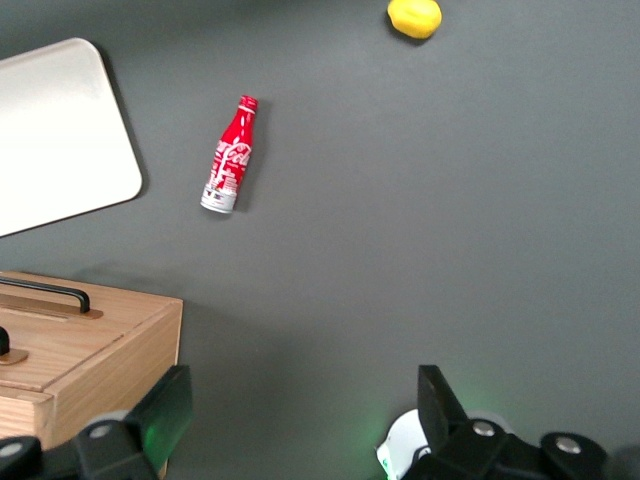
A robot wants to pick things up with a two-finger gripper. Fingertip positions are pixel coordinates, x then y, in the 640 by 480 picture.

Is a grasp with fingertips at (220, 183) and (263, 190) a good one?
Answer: No

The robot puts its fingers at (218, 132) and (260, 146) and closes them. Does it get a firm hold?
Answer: Yes

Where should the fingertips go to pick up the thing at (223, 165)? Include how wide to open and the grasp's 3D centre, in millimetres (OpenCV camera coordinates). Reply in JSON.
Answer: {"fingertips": [[214, 148], [254, 162]], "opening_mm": 70, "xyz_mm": [-148, -140, 634]}

